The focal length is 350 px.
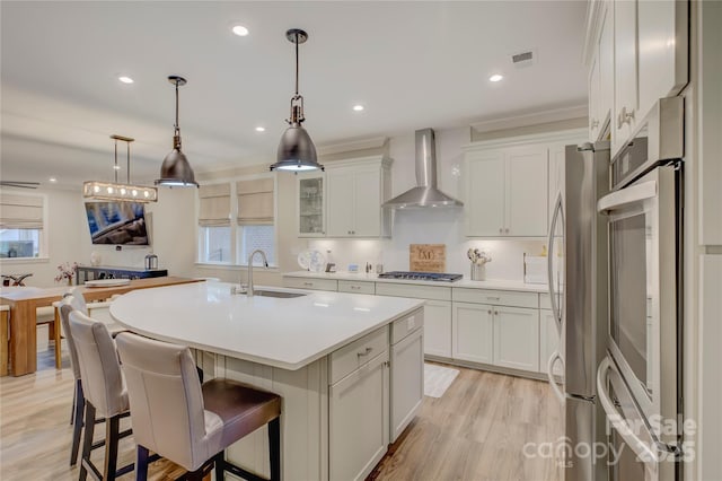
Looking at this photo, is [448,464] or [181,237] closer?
[448,464]

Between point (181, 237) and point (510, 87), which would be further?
point (181, 237)

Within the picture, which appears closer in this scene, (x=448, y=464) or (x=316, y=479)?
(x=316, y=479)

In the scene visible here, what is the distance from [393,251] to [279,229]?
202cm

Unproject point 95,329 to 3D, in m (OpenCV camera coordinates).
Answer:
(-1.21, 0.40, 1.59)

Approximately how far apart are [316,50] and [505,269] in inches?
119

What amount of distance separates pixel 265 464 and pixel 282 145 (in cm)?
181

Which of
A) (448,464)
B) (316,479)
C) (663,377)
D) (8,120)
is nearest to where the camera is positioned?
(663,377)

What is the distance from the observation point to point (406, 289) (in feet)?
13.0

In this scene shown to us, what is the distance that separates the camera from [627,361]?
1064 mm

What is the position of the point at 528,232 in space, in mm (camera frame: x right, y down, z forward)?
(1738, -88, 3633)

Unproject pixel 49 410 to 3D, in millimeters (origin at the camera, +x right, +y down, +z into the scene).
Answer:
(-2581, 1405, 2898)

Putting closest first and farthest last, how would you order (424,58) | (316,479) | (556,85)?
(316,479), (424,58), (556,85)

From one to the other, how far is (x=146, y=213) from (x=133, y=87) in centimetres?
526

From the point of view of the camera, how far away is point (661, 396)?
0.74 metres

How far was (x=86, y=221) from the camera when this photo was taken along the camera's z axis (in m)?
9.02

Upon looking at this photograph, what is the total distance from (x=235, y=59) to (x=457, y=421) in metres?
3.19

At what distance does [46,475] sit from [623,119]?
3418 millimetres

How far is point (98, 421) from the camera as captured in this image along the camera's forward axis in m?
2.13

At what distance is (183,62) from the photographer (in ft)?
8.66

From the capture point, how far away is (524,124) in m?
3.87

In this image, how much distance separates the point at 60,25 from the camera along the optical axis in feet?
7.13

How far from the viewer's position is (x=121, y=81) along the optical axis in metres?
2.95
